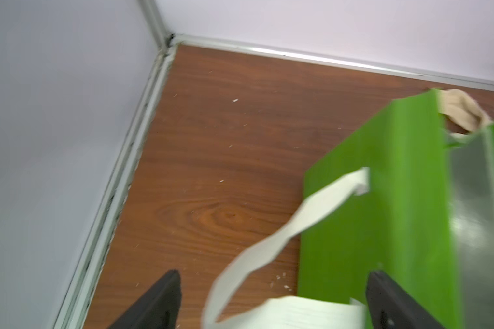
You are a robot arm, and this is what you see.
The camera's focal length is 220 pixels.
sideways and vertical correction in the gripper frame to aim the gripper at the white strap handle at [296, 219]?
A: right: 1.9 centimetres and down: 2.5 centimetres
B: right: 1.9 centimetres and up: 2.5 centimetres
A
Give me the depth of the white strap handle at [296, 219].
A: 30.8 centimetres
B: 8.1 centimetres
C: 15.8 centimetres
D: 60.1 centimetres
C
